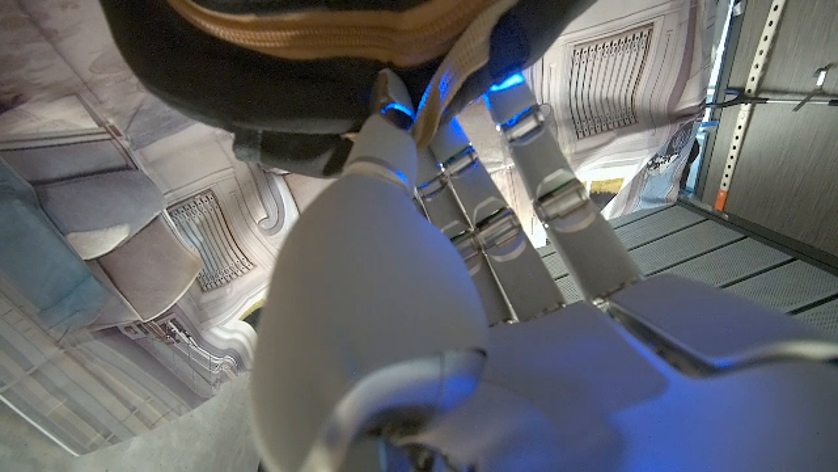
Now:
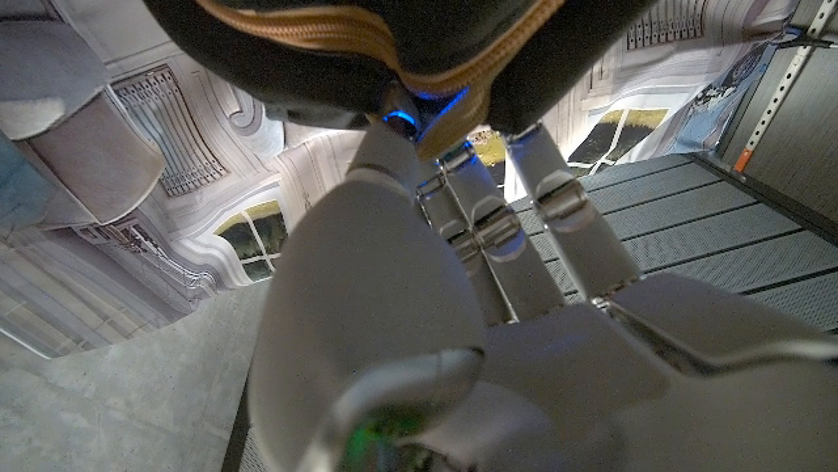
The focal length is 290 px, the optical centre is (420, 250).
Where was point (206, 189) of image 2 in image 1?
[235, 282]
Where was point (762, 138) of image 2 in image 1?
[732, 179]
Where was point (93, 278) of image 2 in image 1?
[127, 371]
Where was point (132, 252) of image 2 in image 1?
[167, 343]
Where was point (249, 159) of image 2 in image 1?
[272, 253]
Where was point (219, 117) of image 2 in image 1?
[250, 224]
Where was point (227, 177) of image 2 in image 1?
[253, 270]
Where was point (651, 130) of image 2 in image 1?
[614, 194]
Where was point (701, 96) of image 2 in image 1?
[651, 163]
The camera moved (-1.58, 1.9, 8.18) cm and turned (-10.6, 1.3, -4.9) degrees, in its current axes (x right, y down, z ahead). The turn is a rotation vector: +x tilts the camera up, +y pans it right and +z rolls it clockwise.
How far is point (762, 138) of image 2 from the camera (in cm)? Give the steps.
In image 1: (732, 179)
Lens distortion: small, but non-square pixels can throw off triangulation
Depth by eye ≈ 141.9 cm
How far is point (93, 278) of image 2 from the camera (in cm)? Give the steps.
In image 1: (127, 371)
Lens distortion: small, but non-square pixels can throw off triangulation
Depth by eye ≈ 72.6 cm
